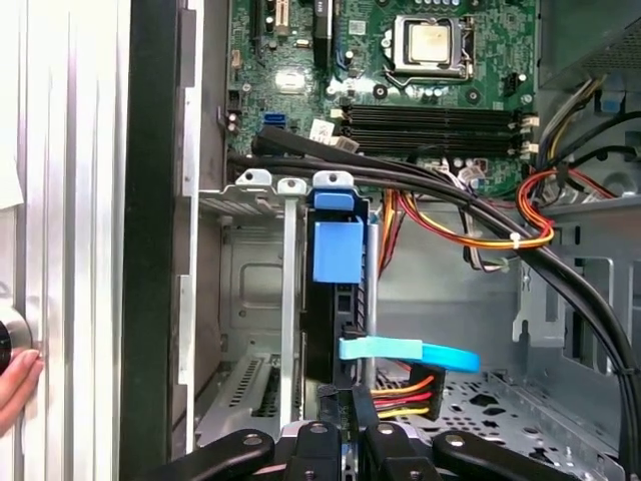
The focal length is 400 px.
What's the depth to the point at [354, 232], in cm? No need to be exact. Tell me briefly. The camera sees the point at [354, 232] at a depth of 17 cm.
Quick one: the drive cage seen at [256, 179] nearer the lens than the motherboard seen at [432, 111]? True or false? true
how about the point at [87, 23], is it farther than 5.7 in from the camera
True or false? true
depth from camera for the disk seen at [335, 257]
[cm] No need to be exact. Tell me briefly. From where the picture was taken, the disk seen at [335, 257] is about 17 cm away.
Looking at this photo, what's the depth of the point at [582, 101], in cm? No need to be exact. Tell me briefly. The z-distance from the camera to the point at [582, 101] is 30 cm.
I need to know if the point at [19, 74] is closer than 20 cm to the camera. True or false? false
